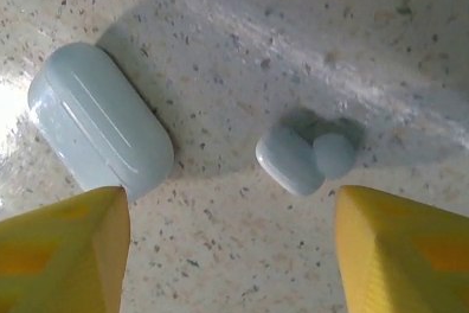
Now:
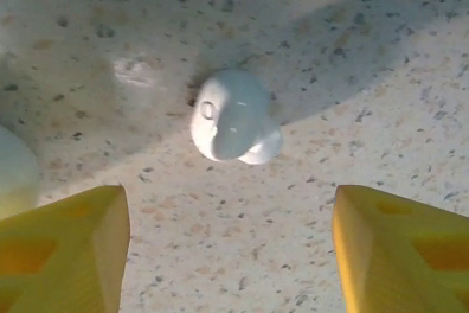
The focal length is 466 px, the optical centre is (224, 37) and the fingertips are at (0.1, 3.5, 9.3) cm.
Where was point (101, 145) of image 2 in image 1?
[216, 157]
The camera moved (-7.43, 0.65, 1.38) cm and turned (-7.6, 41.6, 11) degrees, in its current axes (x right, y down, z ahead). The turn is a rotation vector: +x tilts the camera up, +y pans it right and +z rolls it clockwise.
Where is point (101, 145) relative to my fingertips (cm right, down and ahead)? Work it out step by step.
Same point in image 1: (216, 157)
Lens distortion: small
Without the rotation = (216, 157) rotated by (7.6, -41.6, -11) degrees = (-165, 157)
Shift in x = -165 - 101 = -266 px
Pixels from centre = -165 - 224 = -389 px
Depth = (focal length * move right - pixels from centre * move ahead) / shift = (466 * (-7.43) - (-389) * 1.38) / (-266) = (-3462.38 - (-536.82)) / (-266) = -2925.56 / (-266) = 11.0 cm
Right of the camera = (x - centre x) * depth / focal length = (101 - 224) * 11.0 / 466 = -2.9 cm
Down from the camera = (y - centre y) * depth / focal length = (145 - 37) * 11.0 / 466 = 2.5 cm
Offset = (right, down, depth) - fingertips = (-2.9, 2.5, 11.0) - (0.1, 3.5, 9.3) = (-3.0, -1.0, 1.7) cm
Is that point where the fingertips would close? no
